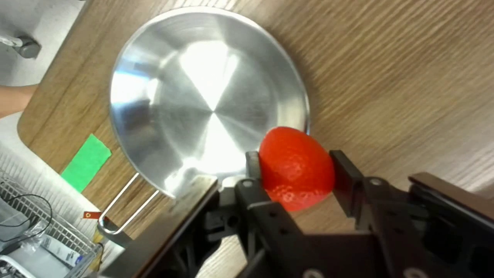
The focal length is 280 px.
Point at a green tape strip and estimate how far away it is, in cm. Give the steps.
Location: (93, 153)
Edges: (75, 155), (96, 171)
Apparent size = √((96 − 75)² + (171 − 155)²) = 26 px
Actual size ≈ 2.4 cm
Depth = focal length × actual size ÷ apparent size = 280 × 2.4 ÷ 26 = 25.8 cm
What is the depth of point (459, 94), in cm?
17.8
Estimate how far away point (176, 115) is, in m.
0.22
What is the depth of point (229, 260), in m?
0.26
